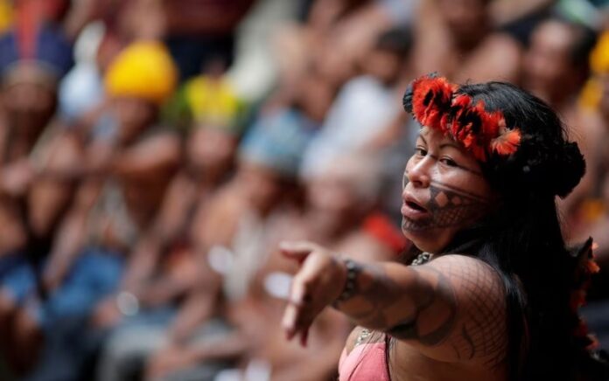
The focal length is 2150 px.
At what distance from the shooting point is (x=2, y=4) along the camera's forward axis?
14398 millimetres

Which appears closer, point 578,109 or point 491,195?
point 491,195

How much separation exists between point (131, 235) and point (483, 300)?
755cm

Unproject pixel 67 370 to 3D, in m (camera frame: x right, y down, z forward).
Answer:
(-1.19, 0.91, 10.77)

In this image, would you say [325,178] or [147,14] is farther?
[147,14]

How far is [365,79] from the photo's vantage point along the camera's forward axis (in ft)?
33.2

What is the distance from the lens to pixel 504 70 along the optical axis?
8.77 m

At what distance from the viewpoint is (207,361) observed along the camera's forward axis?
930 cm

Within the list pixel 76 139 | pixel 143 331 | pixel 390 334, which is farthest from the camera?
pixel 76 139

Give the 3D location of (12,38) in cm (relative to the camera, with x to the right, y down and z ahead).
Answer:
(-177, -92, 1304)

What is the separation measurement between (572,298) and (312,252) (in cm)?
128

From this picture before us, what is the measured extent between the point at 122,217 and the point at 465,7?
3.02 m

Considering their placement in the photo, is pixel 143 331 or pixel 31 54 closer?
pixel 143 331

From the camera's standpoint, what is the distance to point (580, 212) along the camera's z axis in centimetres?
802

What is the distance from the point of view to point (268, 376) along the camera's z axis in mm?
8484

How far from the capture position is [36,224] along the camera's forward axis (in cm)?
1237

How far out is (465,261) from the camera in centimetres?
397

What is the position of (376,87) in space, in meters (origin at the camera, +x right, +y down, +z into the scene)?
(0.33, -0.48, 9.94)

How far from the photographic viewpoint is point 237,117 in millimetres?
11211

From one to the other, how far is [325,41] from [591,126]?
10.8 ft

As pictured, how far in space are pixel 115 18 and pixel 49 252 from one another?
262 centimetres

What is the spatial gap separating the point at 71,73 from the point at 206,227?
388cm

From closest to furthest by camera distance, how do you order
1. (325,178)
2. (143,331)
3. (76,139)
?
(325,178)
(143,331)
(76,139)
